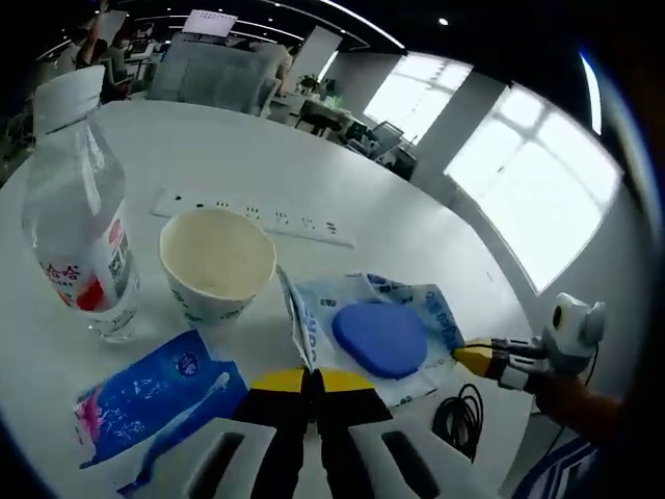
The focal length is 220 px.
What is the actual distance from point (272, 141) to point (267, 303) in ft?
1.326

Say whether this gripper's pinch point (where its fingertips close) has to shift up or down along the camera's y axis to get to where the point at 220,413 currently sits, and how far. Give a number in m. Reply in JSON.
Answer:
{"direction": "down", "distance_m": 0.040}

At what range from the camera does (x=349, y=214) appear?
0.367 m

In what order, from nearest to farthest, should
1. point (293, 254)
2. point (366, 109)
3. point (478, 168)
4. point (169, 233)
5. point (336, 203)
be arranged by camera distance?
point (169, 233) < point (293, 254) < point (336, 203) < point (478, 168) < point (366, 109)

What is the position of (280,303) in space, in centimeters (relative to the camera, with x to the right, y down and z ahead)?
(-4.3, 3.9, 21.0)

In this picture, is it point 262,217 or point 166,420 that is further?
point 262,217

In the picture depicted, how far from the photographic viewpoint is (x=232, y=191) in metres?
0.280

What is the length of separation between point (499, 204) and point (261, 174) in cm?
209.3

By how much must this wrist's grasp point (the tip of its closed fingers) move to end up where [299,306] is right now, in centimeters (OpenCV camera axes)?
(-1.2, -2.6, 0.1)

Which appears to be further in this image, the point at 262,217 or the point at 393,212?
the point at 393,212

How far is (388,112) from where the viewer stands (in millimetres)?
2648

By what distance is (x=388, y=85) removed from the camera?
2.559 meters

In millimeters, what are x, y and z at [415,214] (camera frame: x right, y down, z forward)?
(228, -123, 512)

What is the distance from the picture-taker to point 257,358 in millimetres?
167

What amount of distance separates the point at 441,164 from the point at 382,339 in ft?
8.235

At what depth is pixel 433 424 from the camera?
180mm

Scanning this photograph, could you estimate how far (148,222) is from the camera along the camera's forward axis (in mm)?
190

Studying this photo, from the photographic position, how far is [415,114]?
2255 mm

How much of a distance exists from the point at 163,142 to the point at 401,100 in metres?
3.328

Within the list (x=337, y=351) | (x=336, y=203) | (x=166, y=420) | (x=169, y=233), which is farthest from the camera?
(x=336, y=203)

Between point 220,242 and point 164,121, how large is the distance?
493mm

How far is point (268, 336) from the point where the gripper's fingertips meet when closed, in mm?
77

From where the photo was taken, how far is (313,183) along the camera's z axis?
38.5 centimetres

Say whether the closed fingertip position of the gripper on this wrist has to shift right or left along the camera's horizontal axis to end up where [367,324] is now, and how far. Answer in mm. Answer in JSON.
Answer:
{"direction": "right", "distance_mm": 36}

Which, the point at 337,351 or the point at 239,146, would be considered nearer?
the point at 337,351

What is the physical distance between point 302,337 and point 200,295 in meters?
0.063

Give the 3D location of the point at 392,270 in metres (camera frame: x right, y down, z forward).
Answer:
(0.101, 0.011, 0.318)
